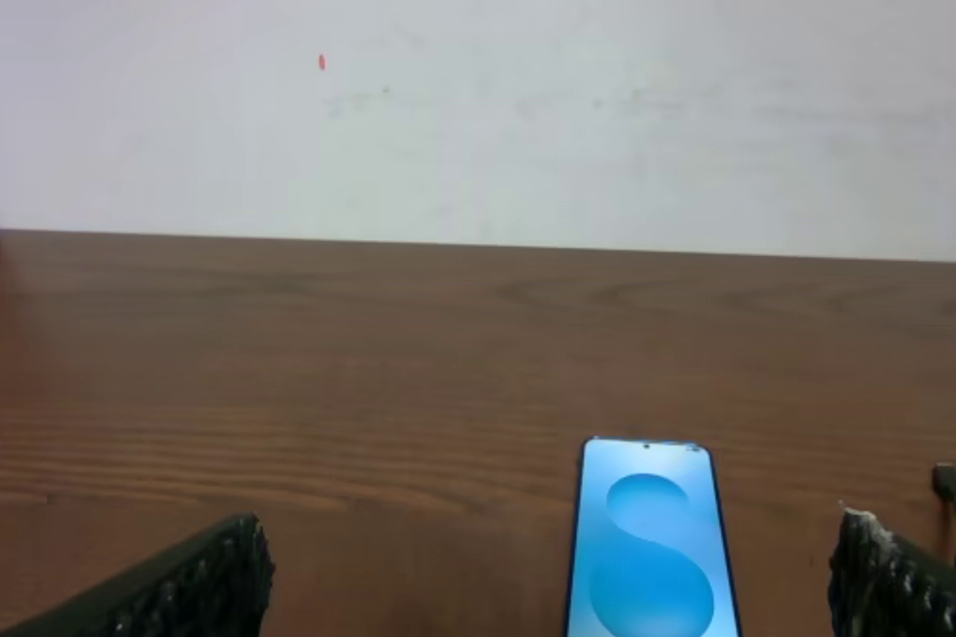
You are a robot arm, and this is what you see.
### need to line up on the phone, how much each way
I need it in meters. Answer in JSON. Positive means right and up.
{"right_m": 0.040, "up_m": -0.149}

